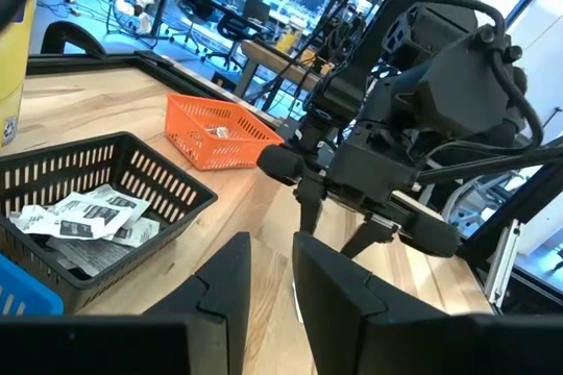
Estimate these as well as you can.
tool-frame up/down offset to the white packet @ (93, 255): Down 73 millimetres.
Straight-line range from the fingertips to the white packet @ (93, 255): 182 millimetres.
